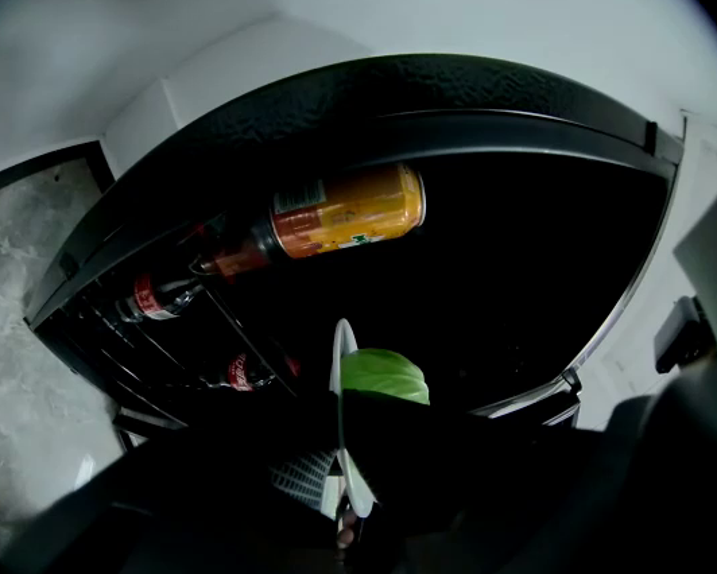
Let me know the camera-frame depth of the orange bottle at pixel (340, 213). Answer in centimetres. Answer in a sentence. The orange bottle at pixel (340, 213) sits 12.1 centimetres from the camera.
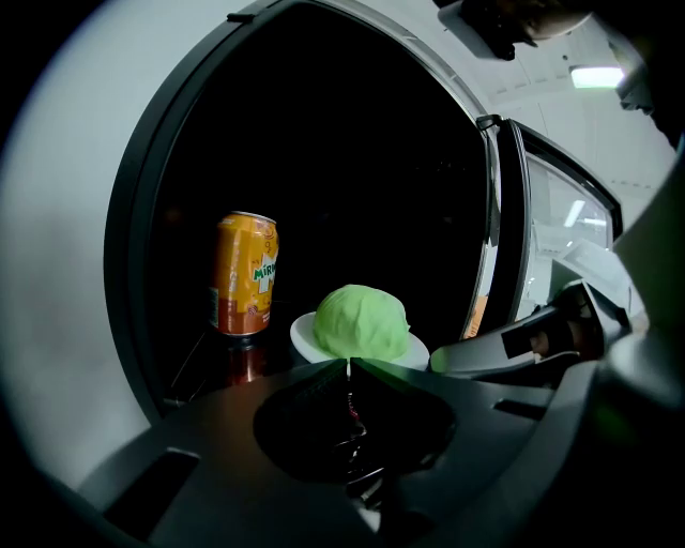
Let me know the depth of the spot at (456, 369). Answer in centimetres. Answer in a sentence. The spot at (456, 369) sits 10.2 centimetres from the camera.
